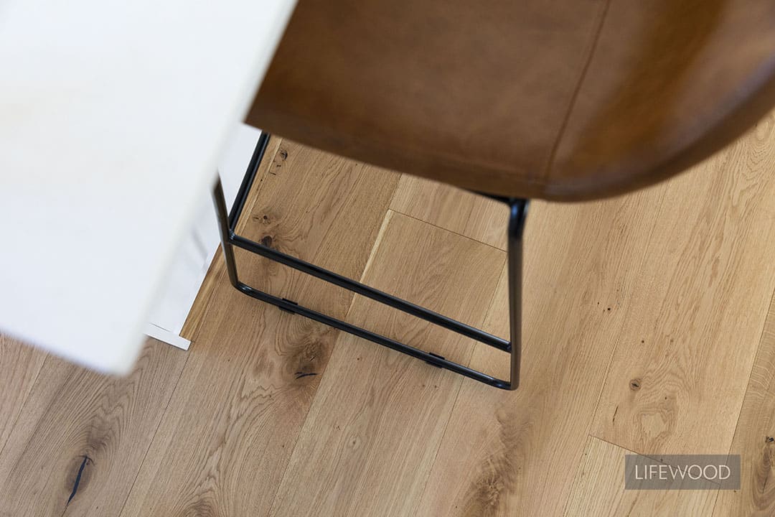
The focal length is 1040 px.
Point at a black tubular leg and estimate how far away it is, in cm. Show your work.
Pixel: (377, 294)
Edge pixels: (219, 231), (519, 331)
Size in pixels = √((519 - 219)² + (331 - 231)²) = 316 px
True size ≈ 43.0 cm
Distance from the camera = focal length × true size / size in pixels = 1040 × 43.0 / 316 = 141.5 cm
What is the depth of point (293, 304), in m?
1.57
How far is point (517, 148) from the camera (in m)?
1.11
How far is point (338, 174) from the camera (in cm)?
166.5
